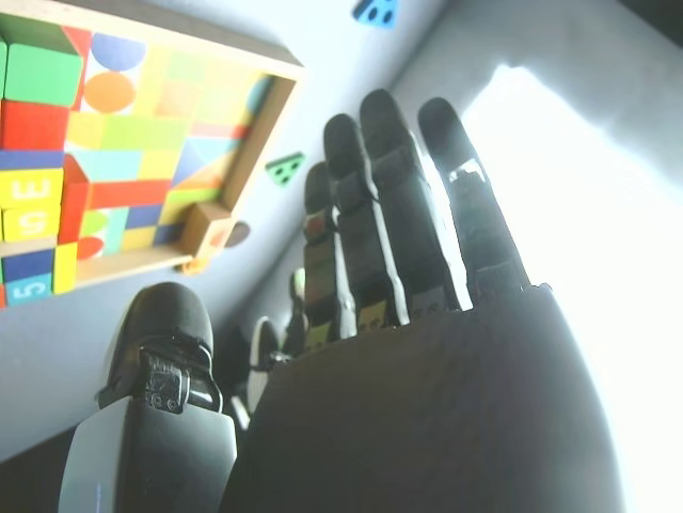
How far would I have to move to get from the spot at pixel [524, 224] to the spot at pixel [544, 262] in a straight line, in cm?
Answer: 6 cm
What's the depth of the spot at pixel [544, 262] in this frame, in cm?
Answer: 50 cm
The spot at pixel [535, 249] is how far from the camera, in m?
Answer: 0.50 m
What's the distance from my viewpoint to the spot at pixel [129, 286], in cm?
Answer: 38 cm
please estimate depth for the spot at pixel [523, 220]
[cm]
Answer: 51 cm
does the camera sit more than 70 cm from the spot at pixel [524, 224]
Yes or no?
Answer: no
